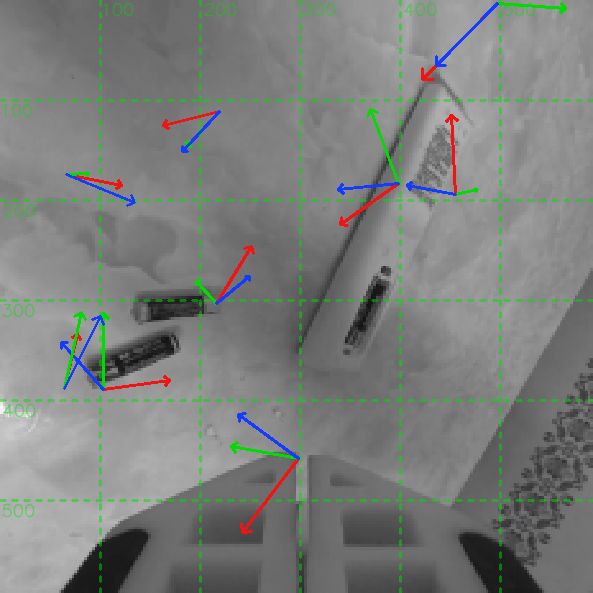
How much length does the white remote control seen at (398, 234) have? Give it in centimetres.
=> around 18.0 centimeters
